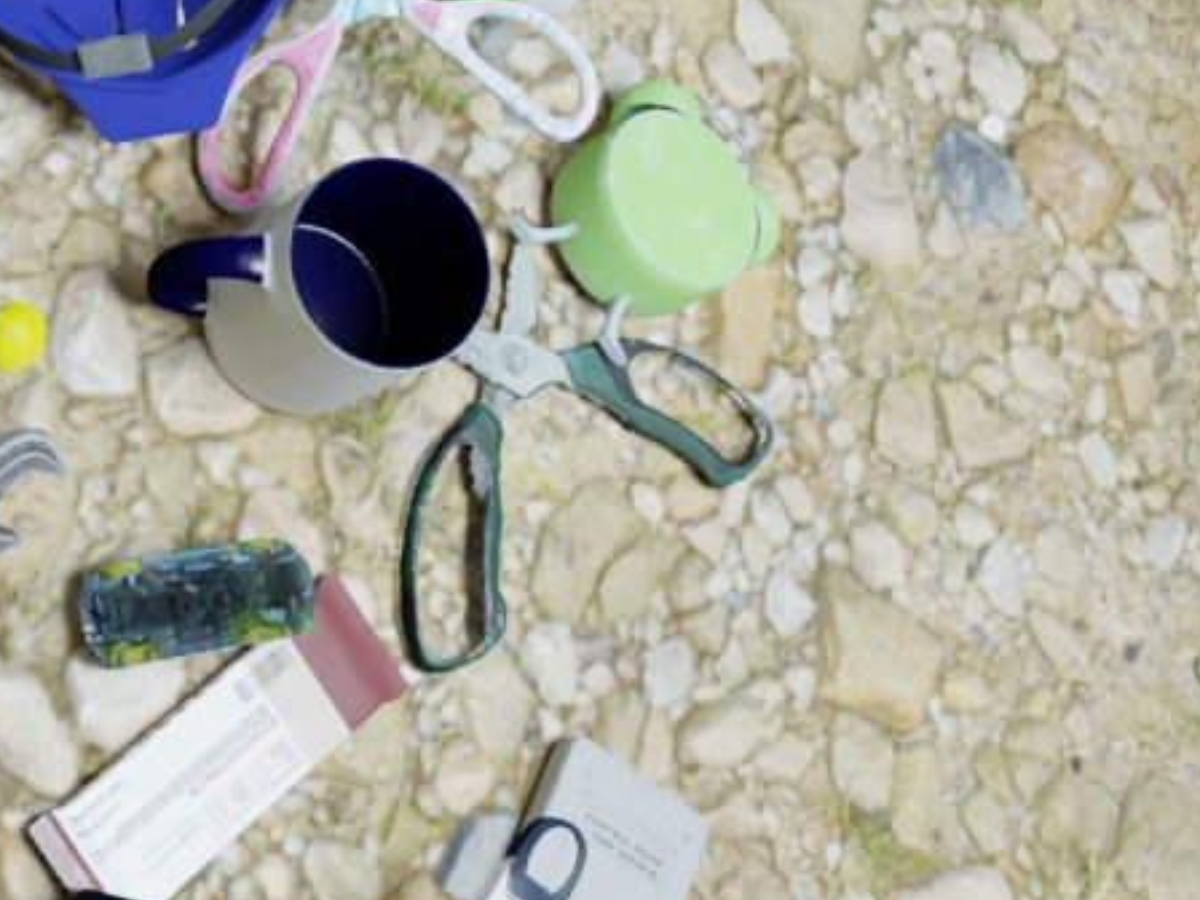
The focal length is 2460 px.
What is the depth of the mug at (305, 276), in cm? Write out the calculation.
Edge pixels: (209, 353), (481, 220)
True size across the view: about 11.2 cm
Size in the image = sqrt((481 - 209)^2 + (353 - 220)^2) = 303 px
Distance = focal length * true size / size in the image = 2460 * 11.2 / 303 = 90.9 cm
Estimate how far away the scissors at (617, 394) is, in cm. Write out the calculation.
Edge pixels: (703, 361), (407, 659)
True size across the view: about 17.0 cm
Size in the image = sqrt((703 - 407)^2 + (659 - 361)^2) = 420 px
Distance = focal length * true size / size in the image = 2460 * 17.0 / 420 = 99.6 cm
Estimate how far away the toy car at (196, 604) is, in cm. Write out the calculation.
Edge pixels: (77, 621), (314, 580)
True size across the view: about 8.8 cm
Size in the image = sqrt((314 - 77)^2 + (621 - 580)^2) = 241 px
Distance = focal length * true size / size in the image = 2460 * 8.8 / 241 = 89.8 cm
